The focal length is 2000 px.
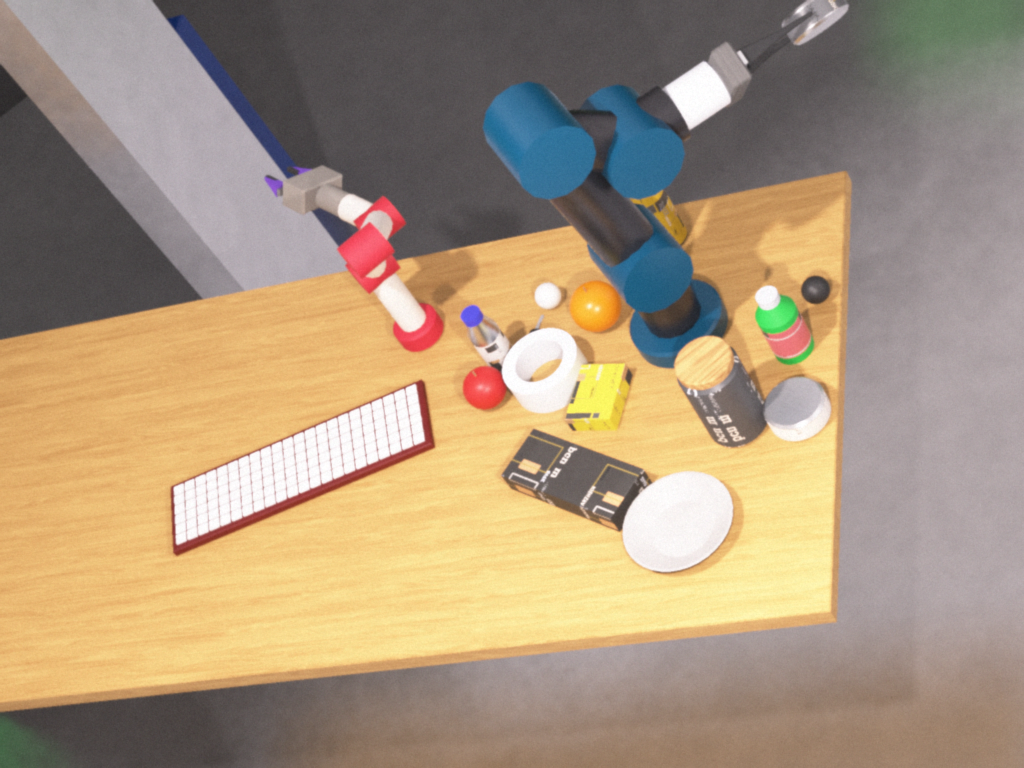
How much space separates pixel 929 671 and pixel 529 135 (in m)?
1.24

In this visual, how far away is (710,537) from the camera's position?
8.520 ft

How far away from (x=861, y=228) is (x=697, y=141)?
1.573ft

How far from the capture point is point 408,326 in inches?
118.52

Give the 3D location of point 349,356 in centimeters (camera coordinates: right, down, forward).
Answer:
(-25.1, -4.3, 309.7)

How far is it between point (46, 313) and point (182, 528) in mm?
1861

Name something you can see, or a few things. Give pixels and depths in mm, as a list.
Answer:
- box [575, 479]: 2710 mm
- keyboard [301, 467]: 2973 mm

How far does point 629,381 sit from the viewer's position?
2816 mm

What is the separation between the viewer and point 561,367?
111.28 inches

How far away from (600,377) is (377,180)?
5.890 ft

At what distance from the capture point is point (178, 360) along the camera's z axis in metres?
3.26

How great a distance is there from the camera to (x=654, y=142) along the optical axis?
253.1cm

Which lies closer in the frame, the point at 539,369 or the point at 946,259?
the point at 539,369

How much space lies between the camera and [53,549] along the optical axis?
312.2 cm

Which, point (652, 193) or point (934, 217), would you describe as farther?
point (934, 217)

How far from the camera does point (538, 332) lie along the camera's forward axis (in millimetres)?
2886

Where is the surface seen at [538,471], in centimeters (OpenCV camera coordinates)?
(3.6, 12.0, 274.6)

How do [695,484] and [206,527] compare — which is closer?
[695,484]
